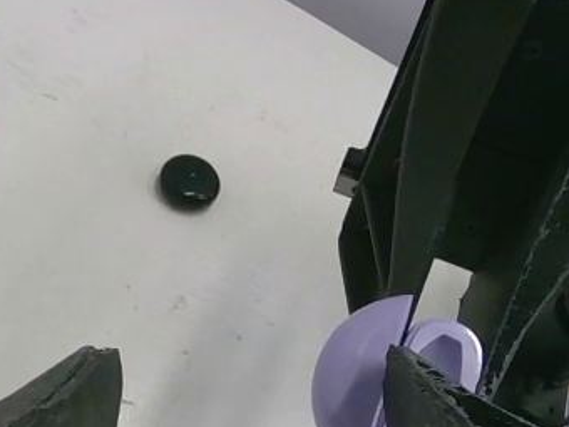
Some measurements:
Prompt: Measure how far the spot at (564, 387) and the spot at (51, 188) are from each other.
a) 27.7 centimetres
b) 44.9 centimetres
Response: b

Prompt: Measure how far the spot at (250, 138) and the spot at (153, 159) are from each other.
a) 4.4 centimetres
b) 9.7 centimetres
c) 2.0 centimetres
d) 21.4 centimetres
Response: b

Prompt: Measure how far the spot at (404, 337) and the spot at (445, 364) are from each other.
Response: 1.6 centimetres

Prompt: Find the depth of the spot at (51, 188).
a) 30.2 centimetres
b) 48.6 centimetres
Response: b

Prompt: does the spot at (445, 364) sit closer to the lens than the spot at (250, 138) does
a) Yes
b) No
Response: a

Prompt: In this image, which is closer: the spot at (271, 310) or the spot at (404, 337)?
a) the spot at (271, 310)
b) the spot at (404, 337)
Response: b

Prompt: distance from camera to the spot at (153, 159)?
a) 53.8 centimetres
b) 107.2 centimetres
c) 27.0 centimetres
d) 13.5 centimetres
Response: a

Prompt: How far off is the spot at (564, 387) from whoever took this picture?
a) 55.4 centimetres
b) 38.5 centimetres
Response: a

